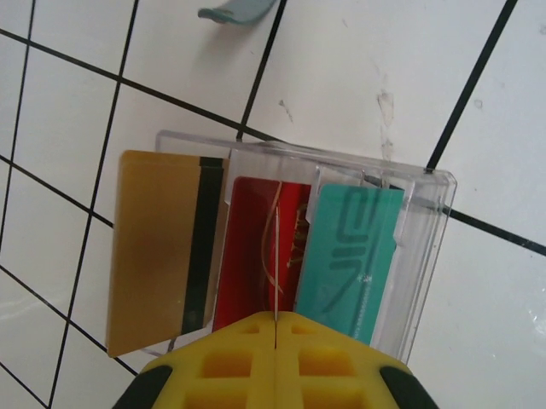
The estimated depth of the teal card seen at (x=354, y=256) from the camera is 14 centimetres.
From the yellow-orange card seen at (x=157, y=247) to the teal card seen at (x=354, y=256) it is 8 centimetres.
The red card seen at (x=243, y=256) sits 13 centimetres from the camera.
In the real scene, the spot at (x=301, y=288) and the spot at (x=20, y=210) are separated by 28 centimetres, point to point.
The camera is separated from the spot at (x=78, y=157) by 25 centimetres.
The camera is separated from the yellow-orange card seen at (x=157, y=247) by 15 centimetres.
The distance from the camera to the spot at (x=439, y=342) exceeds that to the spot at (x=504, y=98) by 2 centimetres.
